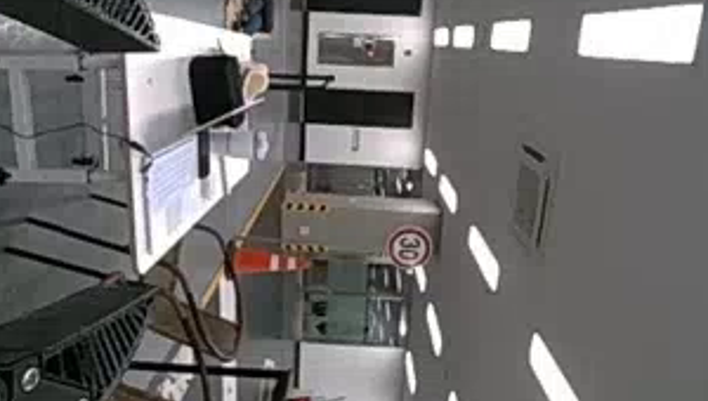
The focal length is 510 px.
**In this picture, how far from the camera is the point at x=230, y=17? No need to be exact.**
Looks like 443cm.

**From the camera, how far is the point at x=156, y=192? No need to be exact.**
Somewhere near 120cm.

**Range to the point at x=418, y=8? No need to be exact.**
968cm from the camera.

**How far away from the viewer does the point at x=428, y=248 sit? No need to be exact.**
Maybe 524cm.

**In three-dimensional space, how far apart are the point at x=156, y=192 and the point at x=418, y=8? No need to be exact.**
Around 941cm, point to point.

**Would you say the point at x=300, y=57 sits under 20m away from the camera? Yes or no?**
Yes

